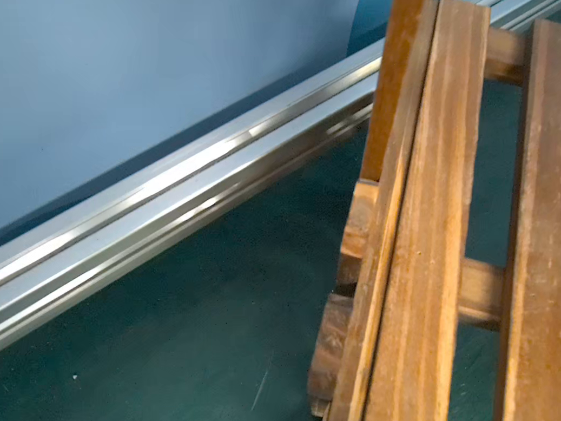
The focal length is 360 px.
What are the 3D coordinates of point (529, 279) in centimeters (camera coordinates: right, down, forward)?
(8.3, 2.1, 10.9)

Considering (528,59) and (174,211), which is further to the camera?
(174,211)

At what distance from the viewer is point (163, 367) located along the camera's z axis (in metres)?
0.249

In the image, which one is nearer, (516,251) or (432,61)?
(516,251)

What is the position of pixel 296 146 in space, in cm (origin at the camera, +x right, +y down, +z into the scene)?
(1.2, -3.8, 25.1)

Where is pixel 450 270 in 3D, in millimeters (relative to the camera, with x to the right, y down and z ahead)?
(57, 19, 113)

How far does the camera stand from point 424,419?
9.1 centimetres

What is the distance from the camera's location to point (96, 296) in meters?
0.275

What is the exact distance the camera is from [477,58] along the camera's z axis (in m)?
0.150

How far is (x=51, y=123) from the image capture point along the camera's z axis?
0.209m

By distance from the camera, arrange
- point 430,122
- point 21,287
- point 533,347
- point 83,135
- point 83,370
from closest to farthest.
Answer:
point 533,347, point 430,122, point 21,287, point 83,135, point 83,370

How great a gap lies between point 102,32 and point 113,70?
0.066ft

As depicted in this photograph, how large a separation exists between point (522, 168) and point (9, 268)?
0.820ft

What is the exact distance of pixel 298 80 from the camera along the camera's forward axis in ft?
0.940

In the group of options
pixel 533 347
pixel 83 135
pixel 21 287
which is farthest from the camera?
pixel 83 135

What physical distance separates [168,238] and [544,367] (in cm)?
20.3

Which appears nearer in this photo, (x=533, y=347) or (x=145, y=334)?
(x=533, y=347)

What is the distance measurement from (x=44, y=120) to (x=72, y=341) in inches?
5.54

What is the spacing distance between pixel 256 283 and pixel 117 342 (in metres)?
0.102

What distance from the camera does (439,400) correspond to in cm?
9.4

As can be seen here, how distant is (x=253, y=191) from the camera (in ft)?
0.831

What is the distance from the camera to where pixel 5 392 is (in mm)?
251

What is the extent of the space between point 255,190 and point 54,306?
0.131 meters
